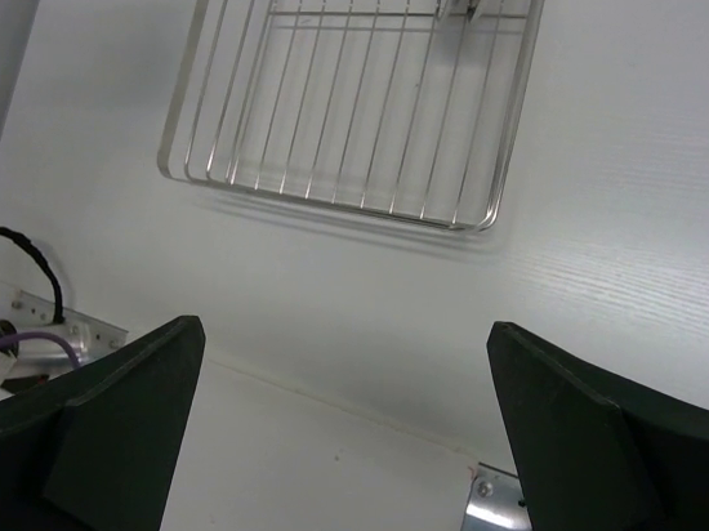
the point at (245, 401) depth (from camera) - 521 millimetres
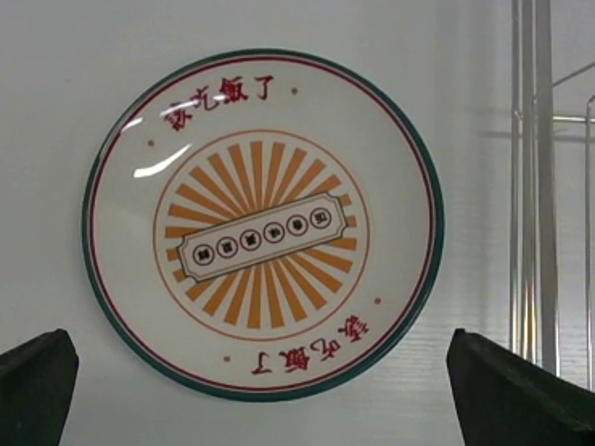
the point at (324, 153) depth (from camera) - 375 millimetres
